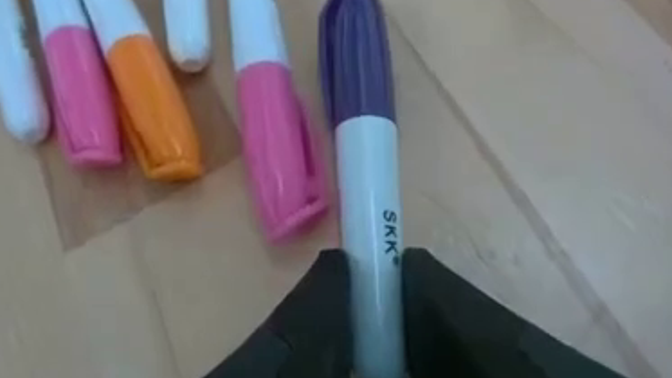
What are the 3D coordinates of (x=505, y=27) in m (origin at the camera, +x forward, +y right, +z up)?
(0.128, 0.037, 0.035)

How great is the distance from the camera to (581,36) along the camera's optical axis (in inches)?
4.88

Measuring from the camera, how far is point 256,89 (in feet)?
0.396

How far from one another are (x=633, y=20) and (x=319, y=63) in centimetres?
6.7

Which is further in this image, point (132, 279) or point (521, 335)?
point (132, 279)

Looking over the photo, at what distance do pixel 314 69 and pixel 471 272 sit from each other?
5.7 cm

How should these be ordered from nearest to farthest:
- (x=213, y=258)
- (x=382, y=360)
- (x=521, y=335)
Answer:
(x=521, y=335) < (x=382, y=360) < (x=213, y=258)

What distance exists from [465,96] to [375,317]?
52mm

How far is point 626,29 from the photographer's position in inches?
4.83

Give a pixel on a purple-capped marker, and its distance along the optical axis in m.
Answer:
[361,152], 0.108 m

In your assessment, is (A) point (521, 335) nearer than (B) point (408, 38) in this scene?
Yes

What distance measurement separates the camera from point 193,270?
0.395 feet

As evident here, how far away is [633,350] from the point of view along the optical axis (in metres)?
0.102

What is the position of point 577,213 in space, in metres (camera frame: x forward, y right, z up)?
(0.111, 0.045, -0.005)

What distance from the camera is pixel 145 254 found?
12.3 centimetres

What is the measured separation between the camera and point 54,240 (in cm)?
12.8

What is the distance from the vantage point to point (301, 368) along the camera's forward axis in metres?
0.065

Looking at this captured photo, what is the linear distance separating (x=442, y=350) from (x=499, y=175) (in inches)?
1.86
